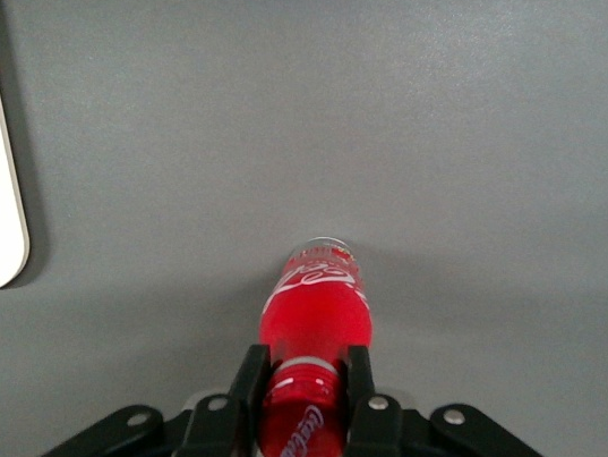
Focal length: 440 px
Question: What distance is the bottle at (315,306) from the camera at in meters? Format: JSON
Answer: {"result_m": 0.182}

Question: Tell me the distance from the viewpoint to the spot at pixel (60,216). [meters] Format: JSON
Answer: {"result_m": 0.293}

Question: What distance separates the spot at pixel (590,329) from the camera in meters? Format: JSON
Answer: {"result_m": 0.289}

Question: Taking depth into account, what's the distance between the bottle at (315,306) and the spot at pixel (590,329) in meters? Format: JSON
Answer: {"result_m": 0.224}

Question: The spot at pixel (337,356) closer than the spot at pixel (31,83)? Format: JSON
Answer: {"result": true}

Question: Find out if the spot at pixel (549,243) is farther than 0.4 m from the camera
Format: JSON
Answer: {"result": false}

